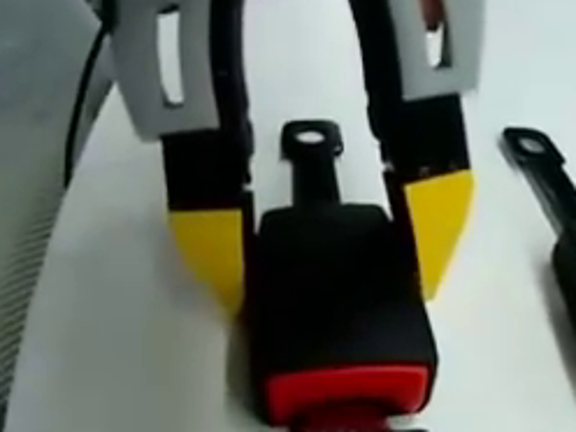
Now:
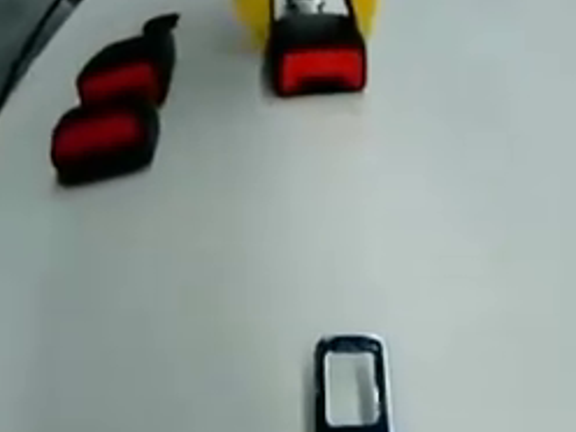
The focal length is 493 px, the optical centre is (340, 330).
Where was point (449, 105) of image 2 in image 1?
out of view
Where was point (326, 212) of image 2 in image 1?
out of view
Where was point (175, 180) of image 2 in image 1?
out of view
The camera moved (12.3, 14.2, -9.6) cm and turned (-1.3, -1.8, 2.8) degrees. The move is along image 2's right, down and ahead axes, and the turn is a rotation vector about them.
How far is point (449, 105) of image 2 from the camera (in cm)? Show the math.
Match in image 1: out of view, so can't triangulate
Depth by eye ~ 24.1 cm
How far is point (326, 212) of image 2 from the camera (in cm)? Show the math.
Match in image 1: out of view, so can't triangulate
Depth by eye ~ 19.8 cm
